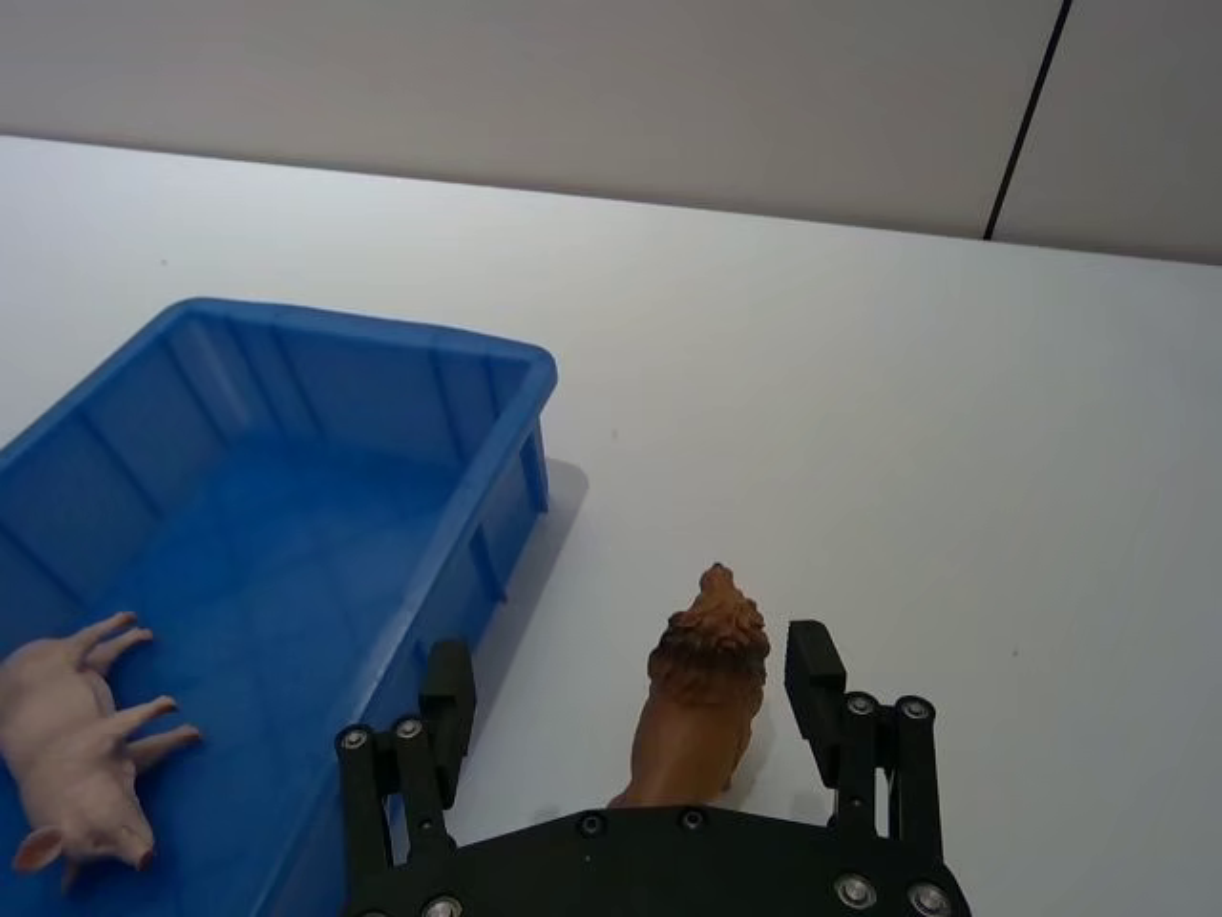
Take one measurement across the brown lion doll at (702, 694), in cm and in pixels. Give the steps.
Physical size ~ 3.2 cm
Opposite edges: (650, 681), (759, 709)
Size in the image = sqrt((759 - 650)**2 + (709 - 681)**2) = 113 px
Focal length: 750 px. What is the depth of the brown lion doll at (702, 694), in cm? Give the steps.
Depth = focal length * physical size / size in the image = 750 * 3.2 / 113 = 21.2 cm
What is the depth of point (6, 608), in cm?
25.9
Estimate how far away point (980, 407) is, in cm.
36.3
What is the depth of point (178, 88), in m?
0.569
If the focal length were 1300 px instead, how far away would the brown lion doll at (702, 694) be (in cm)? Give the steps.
Depth = focal length * physical size / size in the image = 1300 * 3.2 / 113 = 36.8 cm
